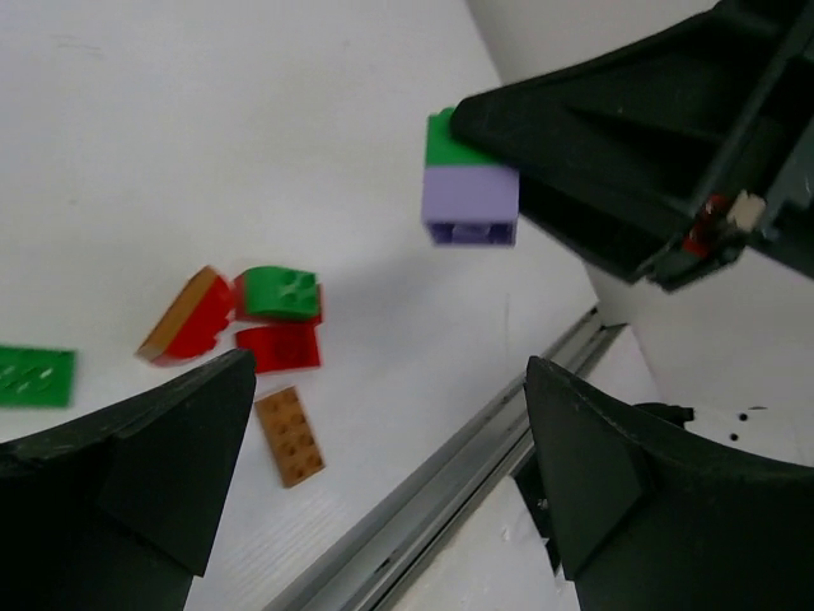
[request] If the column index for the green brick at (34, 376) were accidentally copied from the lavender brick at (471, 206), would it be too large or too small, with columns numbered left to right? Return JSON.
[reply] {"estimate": "too large"}
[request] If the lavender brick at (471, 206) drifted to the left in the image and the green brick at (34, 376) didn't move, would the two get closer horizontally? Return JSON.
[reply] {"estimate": "yes"}
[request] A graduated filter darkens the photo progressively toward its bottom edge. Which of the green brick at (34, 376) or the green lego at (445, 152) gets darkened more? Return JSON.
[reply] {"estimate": "the green brick"}
